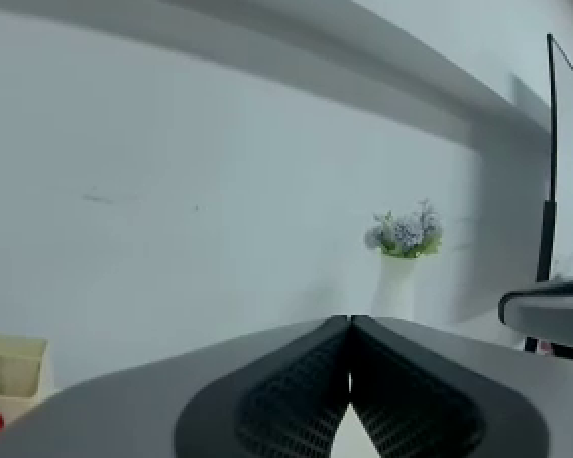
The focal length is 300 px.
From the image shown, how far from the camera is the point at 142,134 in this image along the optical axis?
52.4 cm

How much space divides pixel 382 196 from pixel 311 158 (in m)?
0.240

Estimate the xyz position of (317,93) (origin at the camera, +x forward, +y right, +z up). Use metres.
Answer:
(0.658, 0.066, 0.313)

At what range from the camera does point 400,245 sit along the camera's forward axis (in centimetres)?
52.7

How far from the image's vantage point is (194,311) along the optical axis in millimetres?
618

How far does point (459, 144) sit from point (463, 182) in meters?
0.140

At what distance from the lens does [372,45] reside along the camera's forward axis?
0.641 m

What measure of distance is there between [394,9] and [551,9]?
1.561 metres

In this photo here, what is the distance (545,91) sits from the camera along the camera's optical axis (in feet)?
3.169

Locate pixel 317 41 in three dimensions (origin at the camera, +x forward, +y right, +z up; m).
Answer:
(0.631, 0.062, 0.443)

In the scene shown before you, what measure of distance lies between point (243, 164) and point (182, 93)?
0.182m

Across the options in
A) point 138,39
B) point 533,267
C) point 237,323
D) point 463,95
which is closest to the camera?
point 138,39

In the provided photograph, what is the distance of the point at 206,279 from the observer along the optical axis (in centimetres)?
61.8

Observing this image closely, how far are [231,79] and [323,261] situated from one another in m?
0.457

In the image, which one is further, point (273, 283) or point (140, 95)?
point (273, 283)

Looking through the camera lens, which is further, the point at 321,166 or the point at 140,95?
the point at 321,166

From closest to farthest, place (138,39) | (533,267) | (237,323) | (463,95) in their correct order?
(138,39), (237,323), (463,95), (533,267)

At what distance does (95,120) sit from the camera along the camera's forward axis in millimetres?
484

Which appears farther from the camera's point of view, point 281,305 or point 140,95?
point 281,305

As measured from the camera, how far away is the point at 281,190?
0.658 m

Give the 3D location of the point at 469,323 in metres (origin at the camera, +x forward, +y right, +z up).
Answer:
(1.084, 0.701, -0.409)

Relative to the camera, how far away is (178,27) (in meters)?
0.505

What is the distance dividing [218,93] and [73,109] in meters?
0.268
